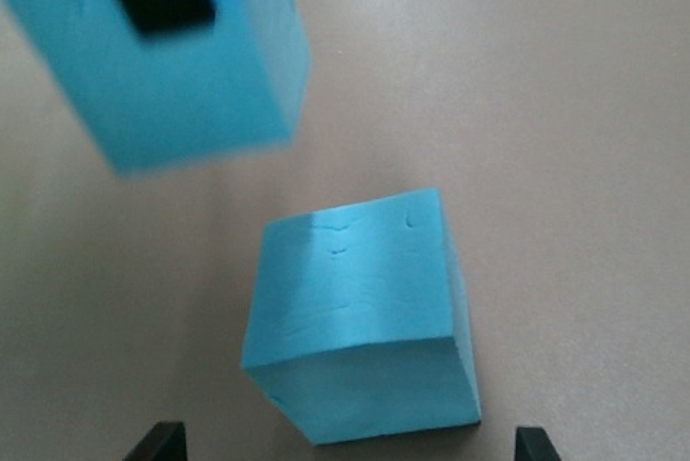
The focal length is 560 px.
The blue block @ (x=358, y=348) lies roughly 29 millimeters from the fingertips.
